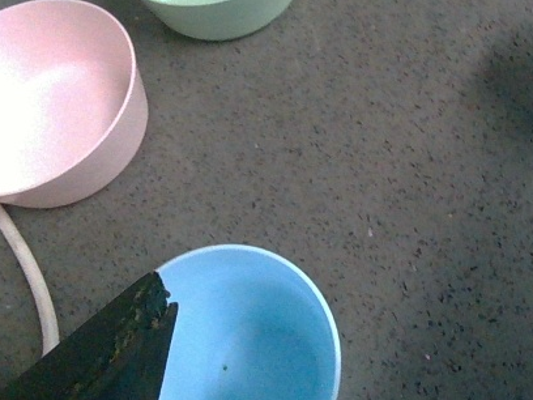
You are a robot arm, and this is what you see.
how far the pink bowl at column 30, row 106 from gripper fingers
a. 28.5cm
b. 47.4cm
c. 78.7cm
-> a
